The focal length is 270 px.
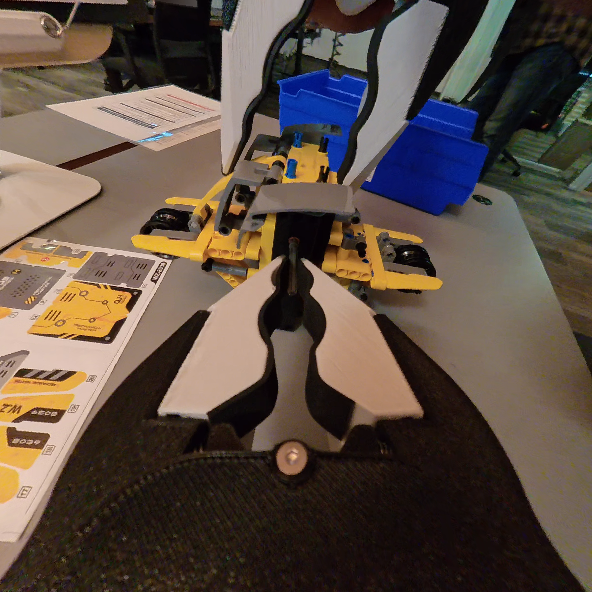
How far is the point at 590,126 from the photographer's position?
2894 millimetres

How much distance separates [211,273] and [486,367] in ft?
0.827

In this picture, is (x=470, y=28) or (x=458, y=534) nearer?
(x=458, y=534)

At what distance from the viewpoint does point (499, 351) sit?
24.4 centimetres

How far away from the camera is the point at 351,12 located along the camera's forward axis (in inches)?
5.16

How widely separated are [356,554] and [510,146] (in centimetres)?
471.8

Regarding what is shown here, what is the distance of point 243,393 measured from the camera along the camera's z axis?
69 mm

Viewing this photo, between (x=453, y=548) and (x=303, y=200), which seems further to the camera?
(x=303, y=200)

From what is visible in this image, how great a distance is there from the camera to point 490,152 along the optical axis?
1623 mm

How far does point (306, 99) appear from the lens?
1.146 feet

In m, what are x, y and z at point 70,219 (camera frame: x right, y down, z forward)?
(-0.220, -0.075, 0.260)

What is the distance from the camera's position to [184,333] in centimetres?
8.7

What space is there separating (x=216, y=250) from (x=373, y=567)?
15.1 cm

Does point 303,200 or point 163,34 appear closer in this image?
point 303,200

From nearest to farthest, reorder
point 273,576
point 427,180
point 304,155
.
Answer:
point 273,576 → point 304,155 → point 427,180

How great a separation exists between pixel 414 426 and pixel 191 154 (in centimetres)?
44.9

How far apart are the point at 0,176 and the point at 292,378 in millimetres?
367

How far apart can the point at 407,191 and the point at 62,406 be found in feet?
1.410

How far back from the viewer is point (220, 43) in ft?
6.799

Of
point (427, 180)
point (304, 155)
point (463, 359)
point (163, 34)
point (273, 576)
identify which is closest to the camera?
point (273, 576)

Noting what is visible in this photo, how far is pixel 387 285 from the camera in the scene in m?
0.165

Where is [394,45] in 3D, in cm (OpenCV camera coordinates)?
(4.3, -11.1, 11.6)

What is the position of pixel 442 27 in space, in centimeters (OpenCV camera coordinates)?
(6.3, -11.5, 11.1)
